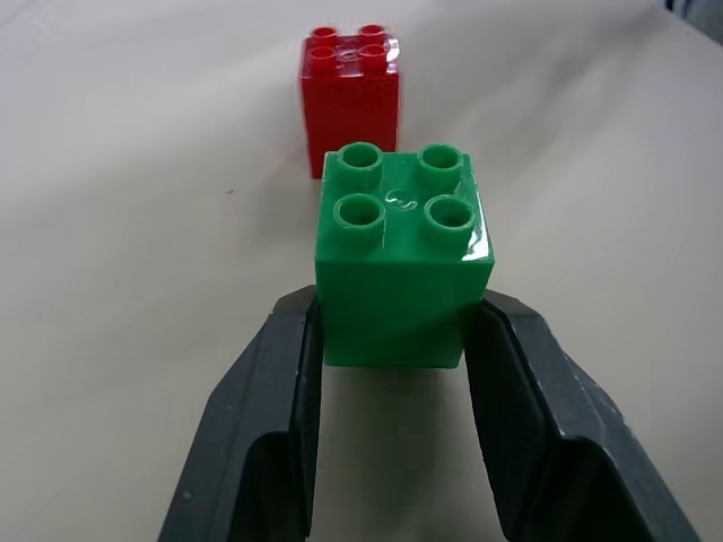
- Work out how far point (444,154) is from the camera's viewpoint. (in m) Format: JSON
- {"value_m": 0.098}
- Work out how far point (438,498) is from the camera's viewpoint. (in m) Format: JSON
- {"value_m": 0.084}
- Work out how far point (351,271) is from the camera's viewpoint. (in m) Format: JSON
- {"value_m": 0.082}
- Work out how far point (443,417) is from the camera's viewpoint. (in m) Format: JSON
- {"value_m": 0.093}
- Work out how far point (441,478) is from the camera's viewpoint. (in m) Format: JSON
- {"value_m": 0.086}
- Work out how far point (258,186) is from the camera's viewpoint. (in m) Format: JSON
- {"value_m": 0.163}
